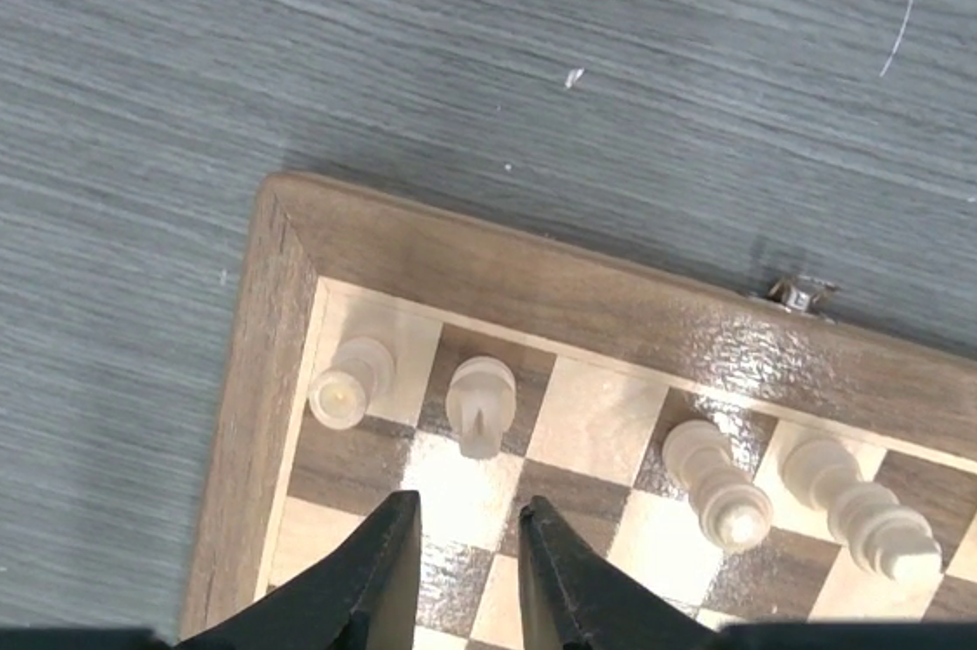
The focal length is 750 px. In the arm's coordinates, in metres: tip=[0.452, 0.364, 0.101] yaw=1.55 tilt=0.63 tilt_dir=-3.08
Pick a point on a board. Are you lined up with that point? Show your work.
Board: pixel (638, 351)
Going straight down, the gripper lands at: (473, 463)
Offset right in the picture ≈ 0.042 m
Offset up in the picture ≈ 0.024 m
Picture right, in the arm's axes = (cos(yaw), sin(yaw)) = (cos(1.55), sin(1.55)) = (0.021, 1.000)
Picture up, in the arm's axes = (-sin(yaw), cos(yaw)) = (-1.000, 0.021)
Move = offset right · picture right + offset up · picture up = 0.042 · (0.021, 1.000) + 0.024 · (-1.000, 0.021) = (-0.023, 0.043) m
Goal = tip + move = (0.452, 0.364) + (-0.023, 0.043) = (0.429, 0.407) m
Length of the move = √((-0.023)² + 0.043²) = 0.049 m
Lined up (within 0.02 m)? 0.049 ≥ 0.02, so no
